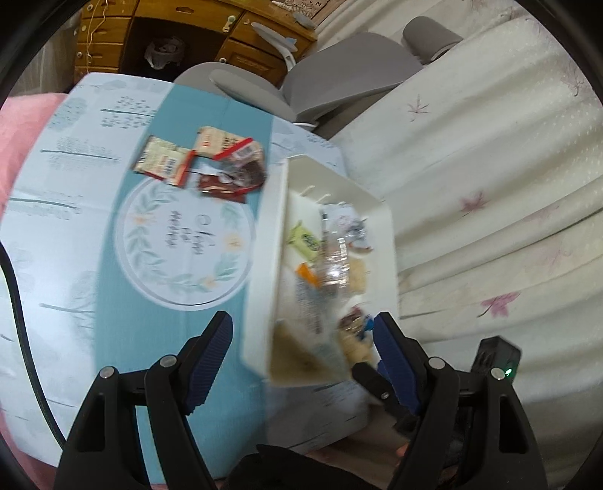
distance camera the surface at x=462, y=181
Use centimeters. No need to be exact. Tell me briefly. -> The camera sees the surface at x=462, y=181 at a depth of 31 centimeters.
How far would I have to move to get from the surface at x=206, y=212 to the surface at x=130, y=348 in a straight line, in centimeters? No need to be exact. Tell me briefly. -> The real-world distance between the surface at x=206, y=212 and the surface at x=130, y=348 is approximately 21 centimeters.
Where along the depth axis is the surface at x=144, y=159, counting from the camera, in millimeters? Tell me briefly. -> The camera sees the surface at x=144, y=159 at a depth of 248 millimeters.
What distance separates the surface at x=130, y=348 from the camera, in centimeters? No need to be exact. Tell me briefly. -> In this image, the depth of the surface at x=130, y=348 is roughly 20 centimeters.
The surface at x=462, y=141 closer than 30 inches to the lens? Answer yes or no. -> Yes.
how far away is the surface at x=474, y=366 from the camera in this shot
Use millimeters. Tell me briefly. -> From where the picture was taken, the surface at x=474, y=366 is about 174 millimeters away.
